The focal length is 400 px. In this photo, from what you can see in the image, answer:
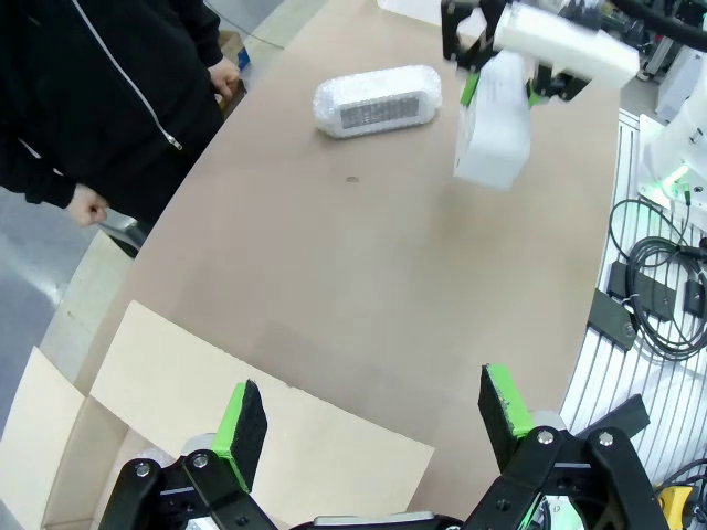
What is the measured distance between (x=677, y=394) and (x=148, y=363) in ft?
2.66

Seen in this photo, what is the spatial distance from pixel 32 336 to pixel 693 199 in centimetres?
243.6

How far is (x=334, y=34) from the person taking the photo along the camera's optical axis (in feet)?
2.12

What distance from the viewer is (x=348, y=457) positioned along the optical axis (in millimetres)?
321

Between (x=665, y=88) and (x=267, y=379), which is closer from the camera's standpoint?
(x=267, y=379)

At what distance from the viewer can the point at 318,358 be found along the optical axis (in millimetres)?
458

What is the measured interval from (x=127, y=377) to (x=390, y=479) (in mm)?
279

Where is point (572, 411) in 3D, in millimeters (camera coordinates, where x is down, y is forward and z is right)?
(225, 538, 348)

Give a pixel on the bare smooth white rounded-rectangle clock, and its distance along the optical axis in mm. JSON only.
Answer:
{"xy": [493, 120], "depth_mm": 277}

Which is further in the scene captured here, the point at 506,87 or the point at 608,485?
the point at 506,87

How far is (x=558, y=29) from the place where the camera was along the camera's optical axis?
0.16 meters

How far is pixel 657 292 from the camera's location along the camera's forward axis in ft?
1.86

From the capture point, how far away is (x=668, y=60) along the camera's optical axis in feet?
4.76

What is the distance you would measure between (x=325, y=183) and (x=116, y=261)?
4.640ft

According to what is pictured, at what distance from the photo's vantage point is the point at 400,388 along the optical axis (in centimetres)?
43.9

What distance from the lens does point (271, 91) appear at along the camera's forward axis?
1.991 feet

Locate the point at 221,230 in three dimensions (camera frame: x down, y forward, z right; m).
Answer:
(-0.053, 0.526, -0.180)

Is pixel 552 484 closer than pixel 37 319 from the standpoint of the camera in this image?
Yes
